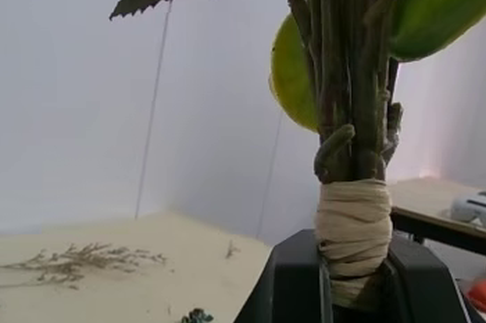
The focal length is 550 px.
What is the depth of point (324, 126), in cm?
8.4
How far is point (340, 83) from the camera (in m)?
0.083
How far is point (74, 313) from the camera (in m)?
0.494
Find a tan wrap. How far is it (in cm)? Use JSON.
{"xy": [353, 234], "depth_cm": 8.2}
